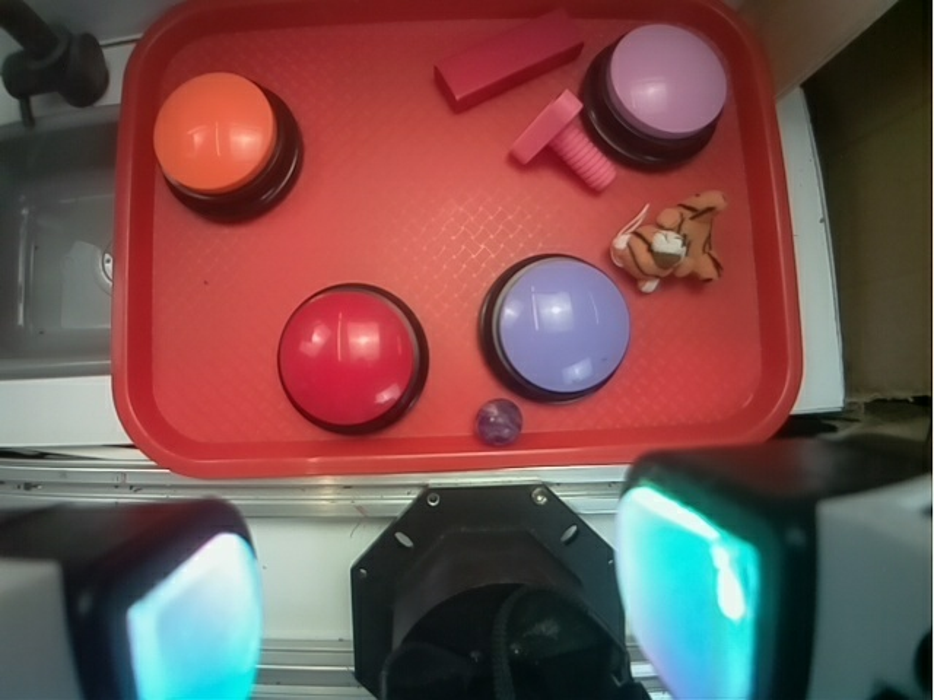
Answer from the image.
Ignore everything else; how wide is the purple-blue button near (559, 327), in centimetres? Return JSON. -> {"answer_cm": 8.2}
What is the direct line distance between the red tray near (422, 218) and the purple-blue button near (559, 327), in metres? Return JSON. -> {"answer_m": 0.109}
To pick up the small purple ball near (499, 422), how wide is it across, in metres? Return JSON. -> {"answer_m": 0.026}
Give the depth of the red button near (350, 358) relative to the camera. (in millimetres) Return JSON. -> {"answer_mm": 253}
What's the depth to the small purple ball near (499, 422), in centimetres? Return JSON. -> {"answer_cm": 27.4}
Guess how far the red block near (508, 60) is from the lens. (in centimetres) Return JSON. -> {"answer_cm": 29.0}
